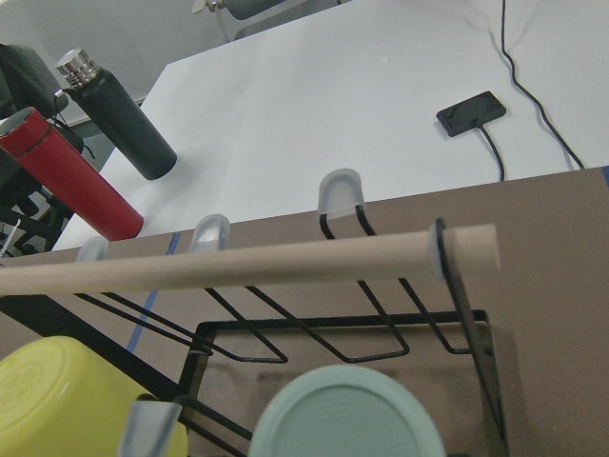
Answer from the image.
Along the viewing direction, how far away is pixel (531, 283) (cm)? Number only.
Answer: 29.9
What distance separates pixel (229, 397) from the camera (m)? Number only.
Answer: 0.332
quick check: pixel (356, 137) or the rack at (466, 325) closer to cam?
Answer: rack at (466, 325)
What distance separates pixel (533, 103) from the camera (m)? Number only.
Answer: 0.549
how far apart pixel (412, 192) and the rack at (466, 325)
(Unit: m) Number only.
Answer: 0.383
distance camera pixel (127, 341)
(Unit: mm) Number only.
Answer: 415
